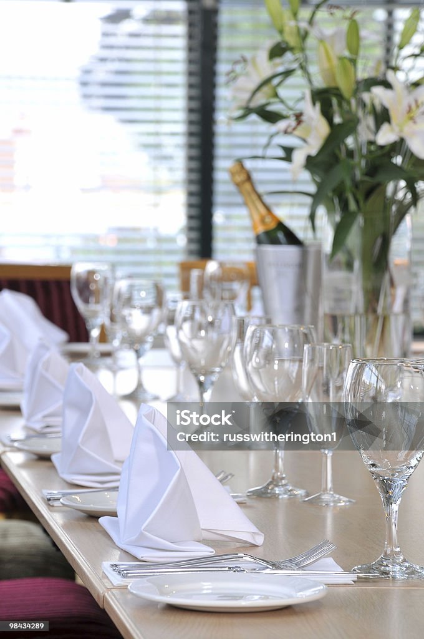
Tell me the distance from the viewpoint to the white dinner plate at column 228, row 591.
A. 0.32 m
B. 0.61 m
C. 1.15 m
C. 1.15 m
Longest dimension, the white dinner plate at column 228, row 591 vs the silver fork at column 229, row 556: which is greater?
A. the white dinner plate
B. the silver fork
B. the silver fork
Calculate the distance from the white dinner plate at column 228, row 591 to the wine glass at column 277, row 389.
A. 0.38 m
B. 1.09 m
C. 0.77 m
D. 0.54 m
A. 0.38 m
